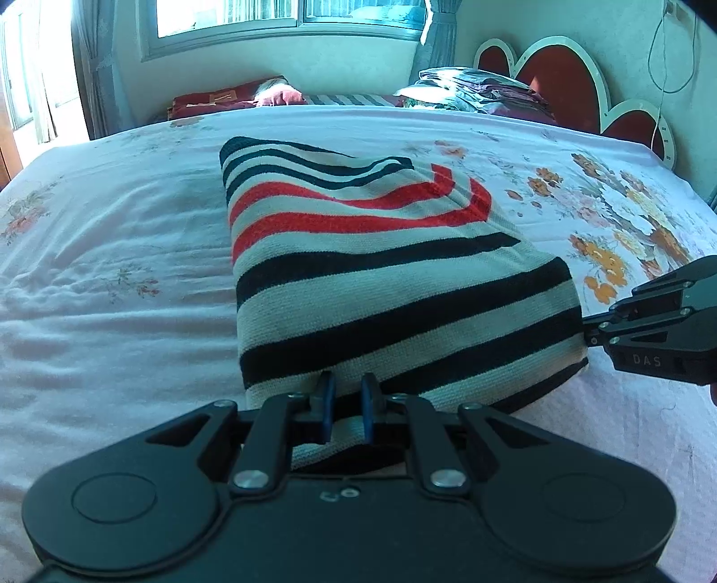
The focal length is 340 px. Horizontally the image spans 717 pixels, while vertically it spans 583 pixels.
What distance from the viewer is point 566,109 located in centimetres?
117.2

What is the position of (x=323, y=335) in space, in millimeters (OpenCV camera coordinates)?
(-12, 14, 143)

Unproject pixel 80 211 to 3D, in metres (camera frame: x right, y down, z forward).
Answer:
(-0.293, -0.100, 0.262)

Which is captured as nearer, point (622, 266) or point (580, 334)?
point (580, 334)

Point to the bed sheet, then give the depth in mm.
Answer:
(112, 268), 218 mm

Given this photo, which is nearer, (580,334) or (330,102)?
(580,334)

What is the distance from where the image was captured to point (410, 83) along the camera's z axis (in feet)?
5.502

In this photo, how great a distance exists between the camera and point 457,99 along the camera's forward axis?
108.8 centimetres

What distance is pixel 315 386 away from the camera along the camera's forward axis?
13.4 centimetres

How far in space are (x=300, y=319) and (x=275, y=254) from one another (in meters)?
0.042

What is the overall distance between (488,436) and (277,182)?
0.206 meters

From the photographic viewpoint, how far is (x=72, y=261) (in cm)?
21.7

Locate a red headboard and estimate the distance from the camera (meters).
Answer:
(564, 76), 1.085 meters

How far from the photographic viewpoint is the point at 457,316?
0.158 meters

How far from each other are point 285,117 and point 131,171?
10.07 inches

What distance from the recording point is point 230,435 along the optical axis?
0.084 m

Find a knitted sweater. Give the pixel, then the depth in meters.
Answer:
(358, 268), 0.168 meters

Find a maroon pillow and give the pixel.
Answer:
(215,98)

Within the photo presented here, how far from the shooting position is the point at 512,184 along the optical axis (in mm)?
384

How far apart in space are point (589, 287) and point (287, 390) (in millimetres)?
285

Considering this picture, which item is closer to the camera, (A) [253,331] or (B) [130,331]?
(A) [253,331]
